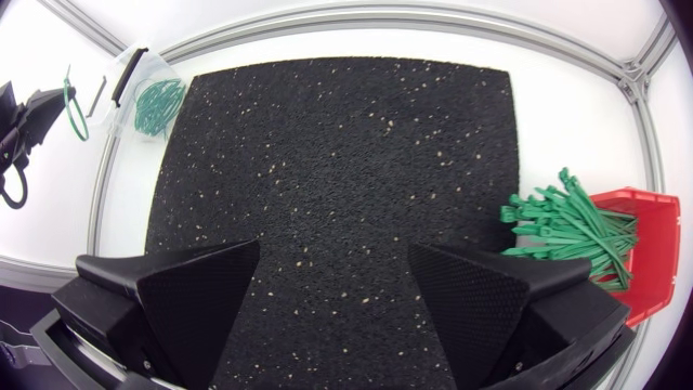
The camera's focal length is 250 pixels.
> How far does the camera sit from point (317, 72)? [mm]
Roughly 349 millimetres.
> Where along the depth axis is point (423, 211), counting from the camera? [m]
About 0.262 metres from the camera.
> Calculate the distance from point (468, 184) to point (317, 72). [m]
I get 0.265 metres.
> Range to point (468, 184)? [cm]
25.5 centimetres from the camera.
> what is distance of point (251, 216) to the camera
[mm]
Roughly 320 millimetres.
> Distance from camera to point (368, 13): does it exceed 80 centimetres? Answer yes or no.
No
